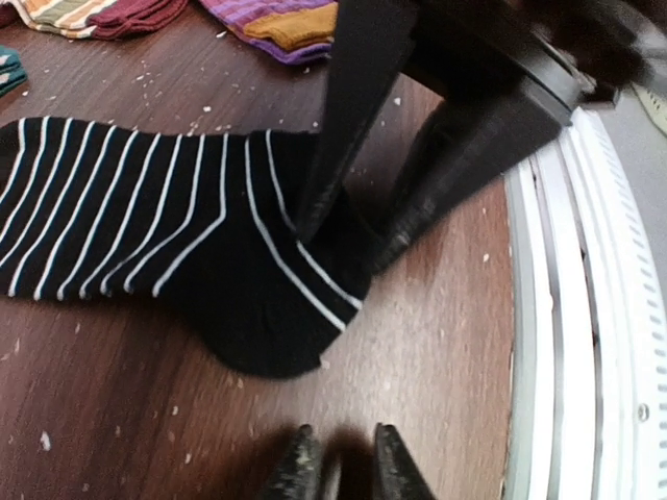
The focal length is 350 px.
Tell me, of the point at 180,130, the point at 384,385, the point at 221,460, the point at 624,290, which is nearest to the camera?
the point at 221,460

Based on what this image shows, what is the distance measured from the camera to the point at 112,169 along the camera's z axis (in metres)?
0.116

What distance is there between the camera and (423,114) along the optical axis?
0.180m

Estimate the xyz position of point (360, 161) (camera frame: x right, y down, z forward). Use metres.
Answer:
(0.008, -0.043, 0.151)

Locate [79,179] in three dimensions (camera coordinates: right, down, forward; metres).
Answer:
(-0.105, -0.032, 0.110)

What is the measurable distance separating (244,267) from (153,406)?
54mm

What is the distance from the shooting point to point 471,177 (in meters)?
0.091

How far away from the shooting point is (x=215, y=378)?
9.8cm

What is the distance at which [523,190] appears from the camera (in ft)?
0.573

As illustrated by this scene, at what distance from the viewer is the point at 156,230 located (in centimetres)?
10.9

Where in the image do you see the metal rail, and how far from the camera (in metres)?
(563, 344), 0.134 metres

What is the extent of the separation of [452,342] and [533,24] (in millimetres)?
107

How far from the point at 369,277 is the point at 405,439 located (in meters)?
0.057

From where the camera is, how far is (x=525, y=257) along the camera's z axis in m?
0.152

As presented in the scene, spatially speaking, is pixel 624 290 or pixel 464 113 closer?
pixel 464 113

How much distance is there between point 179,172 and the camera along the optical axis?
12.3cm

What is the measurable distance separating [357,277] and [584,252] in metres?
0.137

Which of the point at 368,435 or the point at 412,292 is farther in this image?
the point at 412,292
